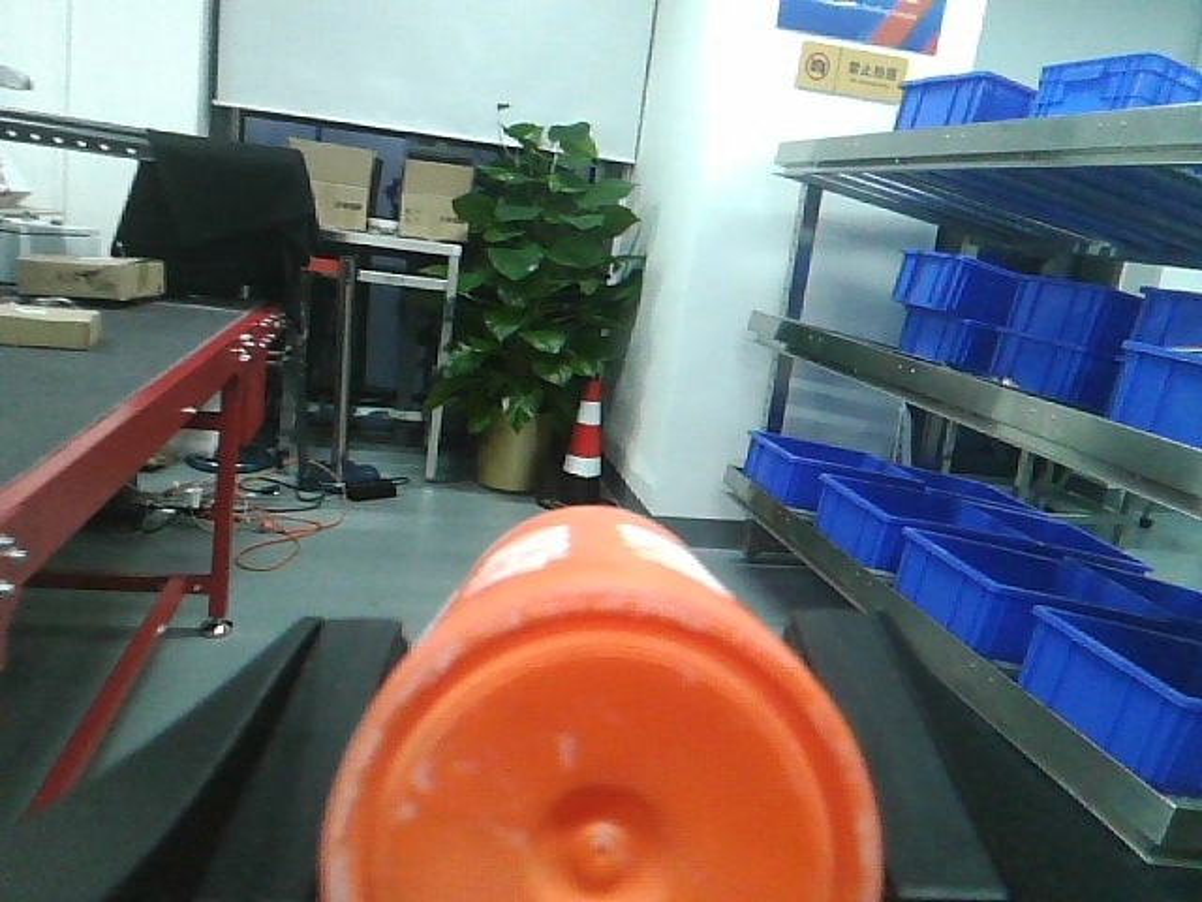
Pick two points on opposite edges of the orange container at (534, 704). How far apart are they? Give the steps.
Real size ≈ 3.9 cm
Edges: (372, 704), (831, 704)
Apparent size = 831 - 372 = 459 px
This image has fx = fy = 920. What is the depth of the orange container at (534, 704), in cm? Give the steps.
Depth = focal length × real size / apparent size = 920 × 3.9 / 459 = 7.8 cm
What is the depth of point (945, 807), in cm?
8.0
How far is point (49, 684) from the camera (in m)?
1.89
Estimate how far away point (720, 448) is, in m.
3.28
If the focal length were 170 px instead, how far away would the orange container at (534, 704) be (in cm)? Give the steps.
Depth = focal length × real size / apparent size = 170 × 3.9 / 459 = 1.4 cm
